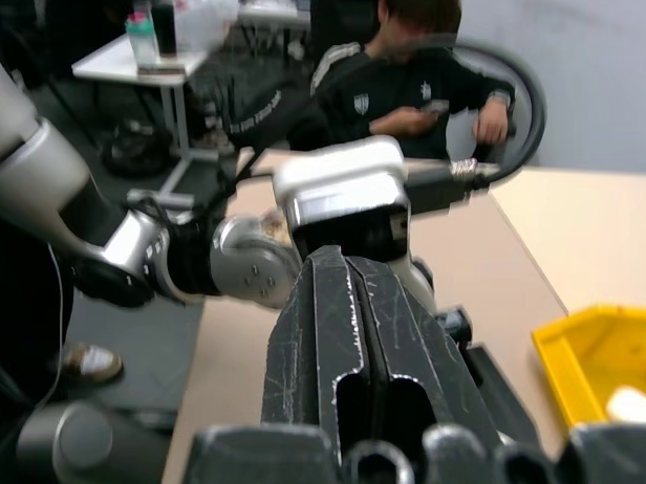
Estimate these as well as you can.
The spot at pixel <20, 445> farther than the spot at pixel <368, 347> by? Measure in millimetres. Number only.
310
Compared with the spot at pixel <426, 356>, is the spot at pixel <393, 11> farther from the camera?
yep
For the spot at pixel <327, 225> and the spot at pixel <283, 343>, which is farther from the camera?
spot at pixel <327, 225>
